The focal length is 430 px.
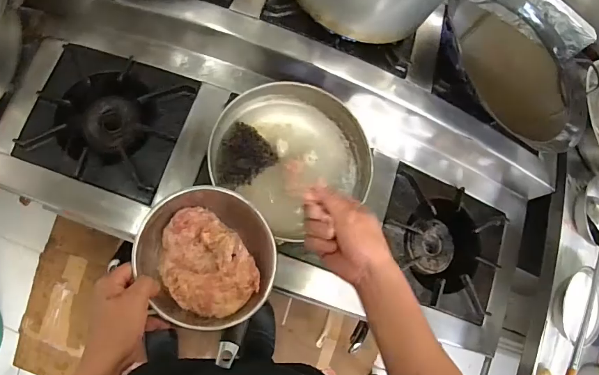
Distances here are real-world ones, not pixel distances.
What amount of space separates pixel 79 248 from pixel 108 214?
0.694 metres

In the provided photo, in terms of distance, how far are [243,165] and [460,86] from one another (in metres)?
0.474

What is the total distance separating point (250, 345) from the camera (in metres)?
1.201

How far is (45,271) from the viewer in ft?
3.940

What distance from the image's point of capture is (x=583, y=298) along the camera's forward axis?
0.716m

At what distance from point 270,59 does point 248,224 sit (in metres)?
0.393

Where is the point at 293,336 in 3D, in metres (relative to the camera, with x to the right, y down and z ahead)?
(-0.013, 0.482, 1.328)

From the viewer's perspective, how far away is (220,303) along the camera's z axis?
1.582 ft

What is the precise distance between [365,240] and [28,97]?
677mm

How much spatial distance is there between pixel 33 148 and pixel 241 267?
1.530 ft

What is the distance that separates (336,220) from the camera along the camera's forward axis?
0.488 metres

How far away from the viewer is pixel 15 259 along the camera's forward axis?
113.7 cm

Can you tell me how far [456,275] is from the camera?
84.3cm

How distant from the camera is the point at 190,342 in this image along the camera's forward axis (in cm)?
116.8

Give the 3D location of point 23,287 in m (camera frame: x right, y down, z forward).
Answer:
(-0.873, 0.299, 1.123)

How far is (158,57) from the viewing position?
0.766 metres

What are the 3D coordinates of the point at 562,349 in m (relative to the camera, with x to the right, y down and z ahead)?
(0.581, 0.320, 0.746)
